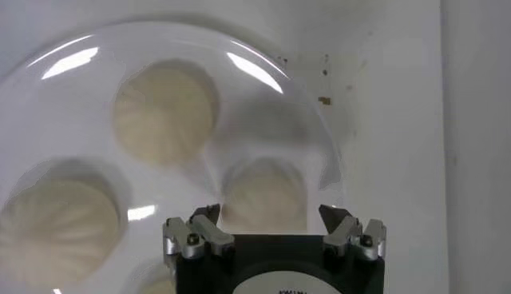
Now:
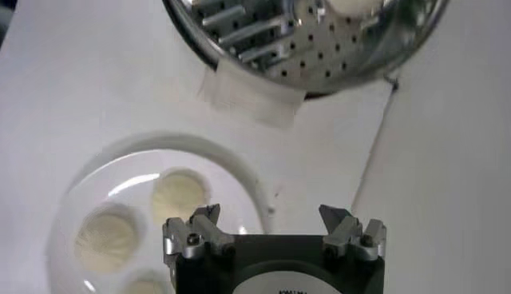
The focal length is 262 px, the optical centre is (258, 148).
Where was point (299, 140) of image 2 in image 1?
out of view
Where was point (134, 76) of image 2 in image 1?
out of view
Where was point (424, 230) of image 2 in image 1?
out of view
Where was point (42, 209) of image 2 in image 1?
out of view
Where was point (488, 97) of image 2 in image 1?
out of view
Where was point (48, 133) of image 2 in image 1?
out of view
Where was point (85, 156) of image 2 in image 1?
out of view
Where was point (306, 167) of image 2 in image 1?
[353, 18]
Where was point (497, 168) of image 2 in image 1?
out of view
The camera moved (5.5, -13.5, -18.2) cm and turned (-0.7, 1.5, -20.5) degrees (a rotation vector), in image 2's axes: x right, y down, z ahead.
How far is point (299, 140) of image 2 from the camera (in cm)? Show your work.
In image 1: out of view, so can't triangulate
Depth by eye ≈ 46.1 cm
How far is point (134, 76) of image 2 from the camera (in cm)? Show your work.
In image 1: out of view, so can't triangulate
Depth by eye ≈ 39.4 cm
